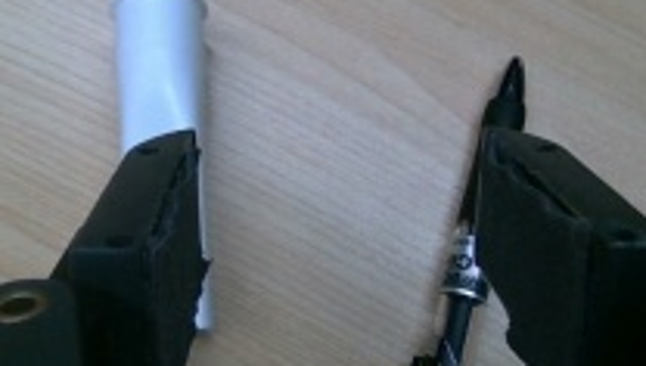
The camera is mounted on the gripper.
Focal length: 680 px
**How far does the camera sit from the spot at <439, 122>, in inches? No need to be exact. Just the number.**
8

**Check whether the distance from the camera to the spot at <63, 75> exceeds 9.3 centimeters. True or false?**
true

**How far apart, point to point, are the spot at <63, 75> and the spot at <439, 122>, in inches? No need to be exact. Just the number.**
4

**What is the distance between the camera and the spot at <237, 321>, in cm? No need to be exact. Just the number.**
17

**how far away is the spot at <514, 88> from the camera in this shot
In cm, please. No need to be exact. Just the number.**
20

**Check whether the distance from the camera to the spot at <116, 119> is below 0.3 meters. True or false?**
true

